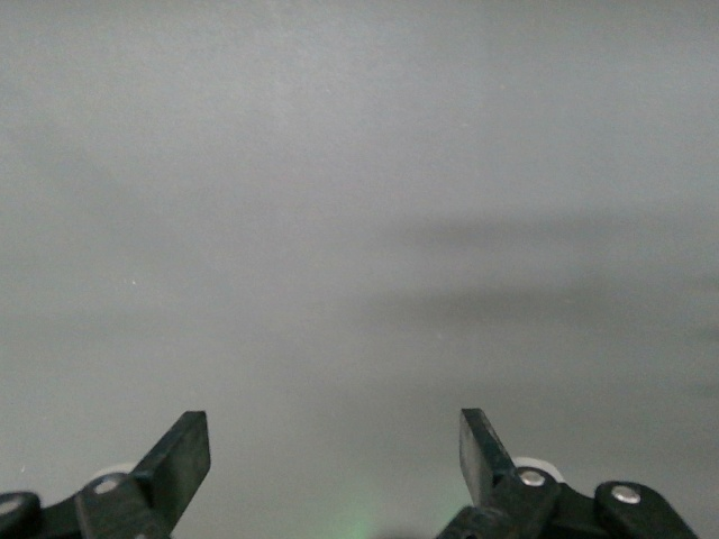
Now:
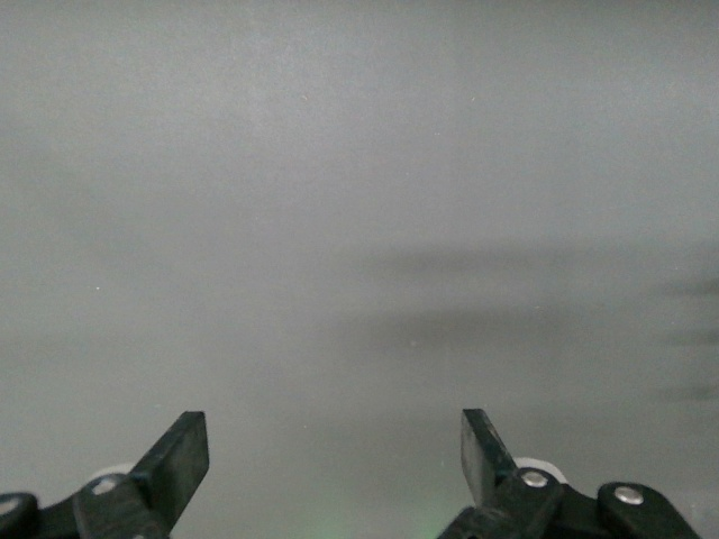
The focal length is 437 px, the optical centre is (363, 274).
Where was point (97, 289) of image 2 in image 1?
[132, 283]
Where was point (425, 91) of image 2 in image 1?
[451, 80]
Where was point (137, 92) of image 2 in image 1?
[164, 91]
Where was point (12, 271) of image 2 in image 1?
[55, 266]
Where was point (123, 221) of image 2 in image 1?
[154, 218]
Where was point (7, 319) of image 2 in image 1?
[52, 311]
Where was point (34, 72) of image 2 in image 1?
[66, 75]
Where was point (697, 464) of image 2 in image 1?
out of view
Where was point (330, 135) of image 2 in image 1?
[355, 128]
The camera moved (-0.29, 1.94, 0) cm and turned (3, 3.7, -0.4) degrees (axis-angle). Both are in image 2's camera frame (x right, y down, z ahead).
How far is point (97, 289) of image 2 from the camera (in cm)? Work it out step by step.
Same point in image 1: (132, 283)
Lens distortion: small
With the camera's turn undone = (132, 283) rotated by (-3, -3.7, 0.4) degrees = (94, 305)
Parallax in y = 305 − 289 = 16 px
Pixels from centre = 305 − 274 = 31 px
Depth = (focal length × move down − pixels from centre × move ahead) ÷ parallax = (437 × 1.94 − 31 × 0) ÷ 16 = (847.78 − 0) ÷ 16 = 847.78 ÷ 16 = 53.0 cm
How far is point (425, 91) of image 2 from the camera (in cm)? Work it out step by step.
Same point in image 1: (451, 80)
Lens distortion: small
With the camera's turn undone = (451, 80) rotated by (-3, -3.7, 0.4) degrees = (422, 109)
Parallax in y = 109 − 91 = 18 px
Pixels from centre = 109 − 274 = -165 px
Depth = (focal length × move down − pixels from centre × move ahead) ÷ parallax = (437 × 1.94 − (-165) × 0) ÷ 18 = (847.78 − 0) ÷ 18 = 847.78 ÷ 18 = 47.1 cm
